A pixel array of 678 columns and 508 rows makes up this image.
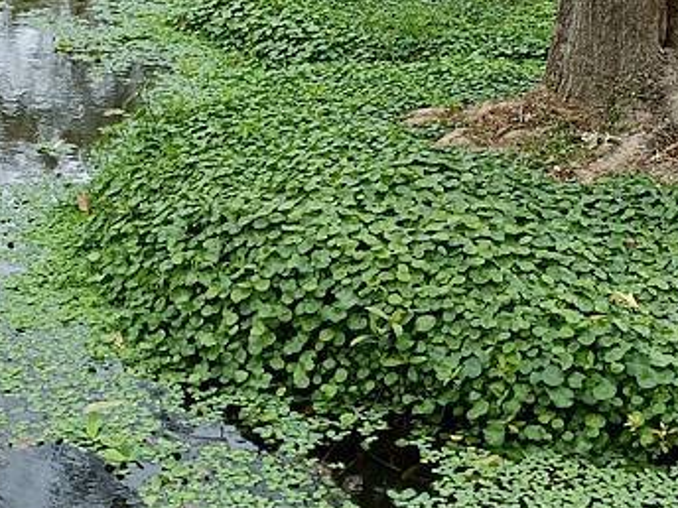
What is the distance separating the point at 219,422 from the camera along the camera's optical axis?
212 inches

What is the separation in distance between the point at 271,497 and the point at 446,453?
744 millimetres

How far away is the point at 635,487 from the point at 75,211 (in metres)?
3.91

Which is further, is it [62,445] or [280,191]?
[280,191]

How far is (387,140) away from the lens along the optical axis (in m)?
6.93

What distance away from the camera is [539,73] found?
8392 mm

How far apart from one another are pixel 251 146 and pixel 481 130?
131 cm

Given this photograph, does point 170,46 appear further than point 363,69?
Yes

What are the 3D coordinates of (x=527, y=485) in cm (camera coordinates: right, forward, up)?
(72, 487, -89)

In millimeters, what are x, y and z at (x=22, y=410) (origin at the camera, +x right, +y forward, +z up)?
(-1382, 5495, -684)

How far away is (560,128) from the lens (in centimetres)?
688

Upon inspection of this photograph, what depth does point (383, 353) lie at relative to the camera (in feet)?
17.8

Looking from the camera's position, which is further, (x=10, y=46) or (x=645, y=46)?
(x=10, y=46)

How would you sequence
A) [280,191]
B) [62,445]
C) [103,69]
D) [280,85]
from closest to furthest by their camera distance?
[62,445] → [280,191] → [280,85] → [103,69]

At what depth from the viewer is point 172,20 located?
1140 centimetres

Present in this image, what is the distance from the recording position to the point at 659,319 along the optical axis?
5394mm

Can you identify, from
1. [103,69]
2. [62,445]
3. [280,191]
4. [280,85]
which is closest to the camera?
[62,445]

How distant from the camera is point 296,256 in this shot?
5750mm

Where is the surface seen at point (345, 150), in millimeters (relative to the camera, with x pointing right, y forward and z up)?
(37, 6793, 560)

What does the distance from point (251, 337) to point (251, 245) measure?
53cm

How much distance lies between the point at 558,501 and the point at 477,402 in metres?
0.58

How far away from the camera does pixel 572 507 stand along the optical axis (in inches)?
187

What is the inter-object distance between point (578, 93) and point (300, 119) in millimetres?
1662
